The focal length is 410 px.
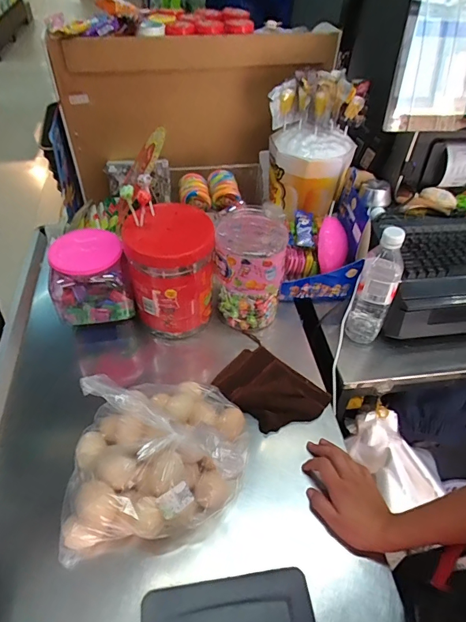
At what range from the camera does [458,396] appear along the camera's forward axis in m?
0.793

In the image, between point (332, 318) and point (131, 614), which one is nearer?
point (131, 614)

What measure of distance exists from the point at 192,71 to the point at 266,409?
69.4cm

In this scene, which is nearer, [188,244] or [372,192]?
[188,244]

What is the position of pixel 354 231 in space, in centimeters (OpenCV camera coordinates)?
(23.0, -15.1, 76.9)

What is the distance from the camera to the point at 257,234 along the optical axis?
0.762 meters

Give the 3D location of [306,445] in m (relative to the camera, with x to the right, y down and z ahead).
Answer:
(0.113, 0.207, 0.626)

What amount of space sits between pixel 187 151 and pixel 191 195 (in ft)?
0.857

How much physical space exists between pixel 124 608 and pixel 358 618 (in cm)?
28.0

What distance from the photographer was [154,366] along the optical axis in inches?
32.16

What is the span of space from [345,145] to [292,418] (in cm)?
54.4

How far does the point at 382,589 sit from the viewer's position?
501 mm

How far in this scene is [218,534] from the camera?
1.770 ft

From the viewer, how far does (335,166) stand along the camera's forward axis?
2.685 feet

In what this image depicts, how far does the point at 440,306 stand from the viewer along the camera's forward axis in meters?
0.709

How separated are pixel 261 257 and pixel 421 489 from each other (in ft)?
1.839

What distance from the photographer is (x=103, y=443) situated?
0.565 m

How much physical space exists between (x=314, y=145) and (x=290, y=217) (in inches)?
6.36

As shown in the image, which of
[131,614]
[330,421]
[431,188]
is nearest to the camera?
[131,614]

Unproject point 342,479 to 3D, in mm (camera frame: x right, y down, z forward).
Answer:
(150, 231, 556)

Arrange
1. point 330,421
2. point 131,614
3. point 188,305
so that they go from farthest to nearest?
1. point 188,305
2. point 330,421
3. point 131,614

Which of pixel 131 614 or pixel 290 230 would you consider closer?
pixel 131 614

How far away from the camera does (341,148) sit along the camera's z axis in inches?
31.46
